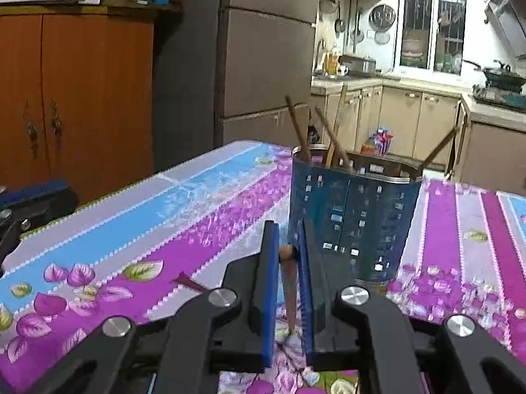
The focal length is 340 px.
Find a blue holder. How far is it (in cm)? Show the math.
Position in the image: (359, 214)
Endpoints: (290, 199), (409, 226)
Apparent span = √((409 - 290)² + (226 - 199)²) = 122 px
Physical span ≈ 14.2 cm
Depth = focal length × physical span / apparent span = 340 × 14.2 / 122 = 39.6 cm
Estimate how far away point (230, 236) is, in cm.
47.0
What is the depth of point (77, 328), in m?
0.26
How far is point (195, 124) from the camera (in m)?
1.13
